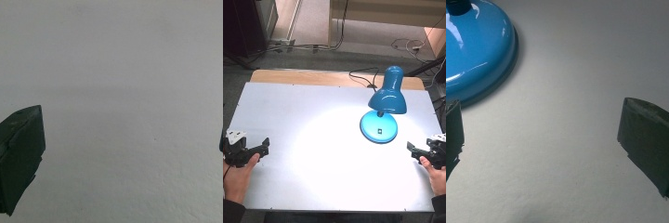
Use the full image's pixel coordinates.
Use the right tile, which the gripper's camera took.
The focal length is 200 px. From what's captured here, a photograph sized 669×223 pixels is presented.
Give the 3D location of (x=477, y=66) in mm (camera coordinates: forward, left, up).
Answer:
(156, 65, 37)

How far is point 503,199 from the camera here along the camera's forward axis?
0.125 m

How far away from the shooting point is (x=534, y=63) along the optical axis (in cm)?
18.8

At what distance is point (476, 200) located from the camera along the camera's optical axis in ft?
0.404

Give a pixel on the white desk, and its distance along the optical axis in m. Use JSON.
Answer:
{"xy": [589, 60], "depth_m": 0.193}

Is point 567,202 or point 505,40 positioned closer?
point 567,202

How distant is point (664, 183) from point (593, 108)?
9.3 cm

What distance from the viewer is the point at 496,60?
0.536ft

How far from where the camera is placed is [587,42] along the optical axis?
20.6 centimetres

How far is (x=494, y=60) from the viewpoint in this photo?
6.41 inches

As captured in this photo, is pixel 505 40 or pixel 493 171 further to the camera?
pixel 505 40

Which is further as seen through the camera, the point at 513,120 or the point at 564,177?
the point at 513,120

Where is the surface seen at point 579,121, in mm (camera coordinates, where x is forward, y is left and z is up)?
(158, -16, -7)

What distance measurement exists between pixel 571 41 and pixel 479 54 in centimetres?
9.3

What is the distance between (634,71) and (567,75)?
2.27 inches

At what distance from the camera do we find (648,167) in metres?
0.084

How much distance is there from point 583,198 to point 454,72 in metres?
0.130

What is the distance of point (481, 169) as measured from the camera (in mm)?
134
